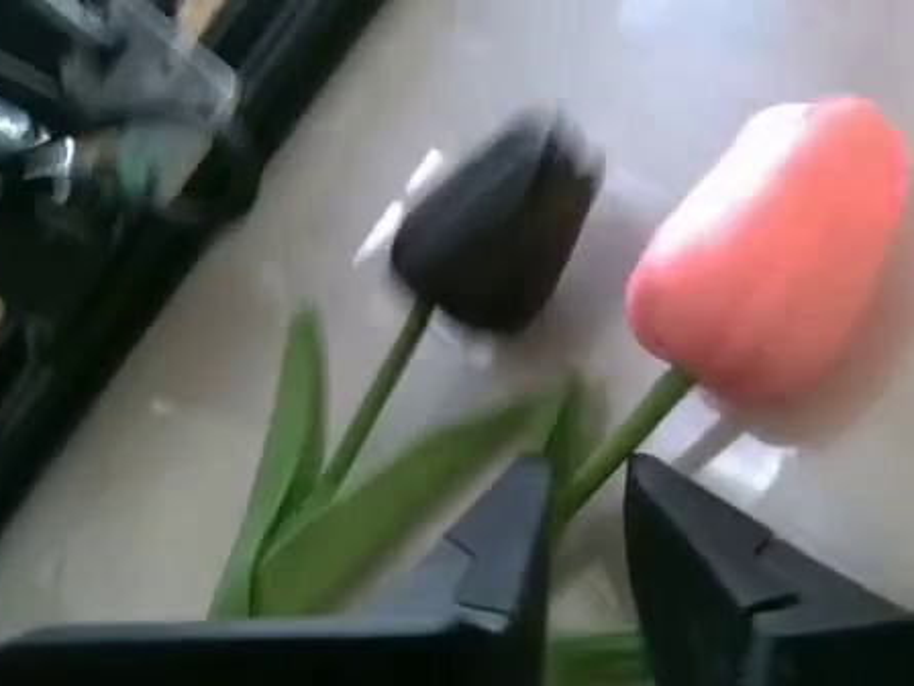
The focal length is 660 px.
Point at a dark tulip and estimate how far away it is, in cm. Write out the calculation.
Position in the image: (492, 225)
Edges: (453, 168), (560, 275)
Apparent size = √((560 - 453)² + (275 - 168)²) = 151 px
Physical size ≈ 2.9 cm
Distance from the camera = focal length × physical size / apparent size = 660 × 2.9 / 151 = 12.7 cm
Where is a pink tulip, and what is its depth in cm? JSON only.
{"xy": [768, 243], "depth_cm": 9.6}
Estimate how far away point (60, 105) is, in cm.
20.1
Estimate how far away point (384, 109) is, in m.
0.18
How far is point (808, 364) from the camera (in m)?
0.10
